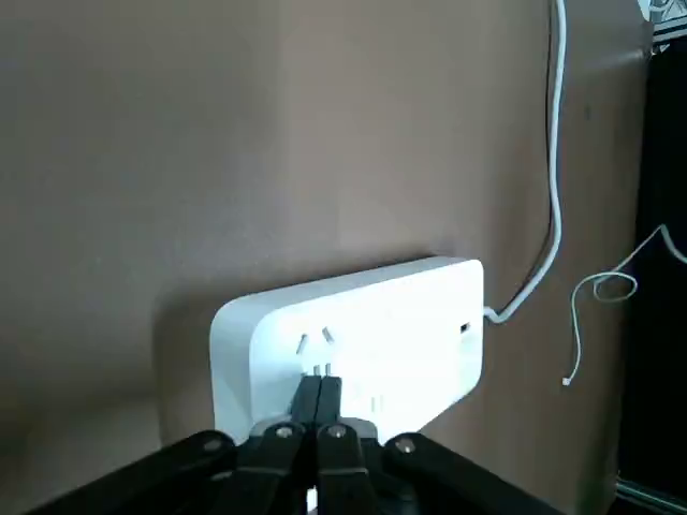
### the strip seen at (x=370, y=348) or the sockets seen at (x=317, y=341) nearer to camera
sockets

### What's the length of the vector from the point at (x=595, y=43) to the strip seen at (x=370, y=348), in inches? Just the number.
24.5

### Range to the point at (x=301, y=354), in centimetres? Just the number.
15.8

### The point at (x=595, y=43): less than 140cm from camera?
Yes

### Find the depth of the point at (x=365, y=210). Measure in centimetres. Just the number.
22.2

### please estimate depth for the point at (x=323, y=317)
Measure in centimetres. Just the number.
16.6

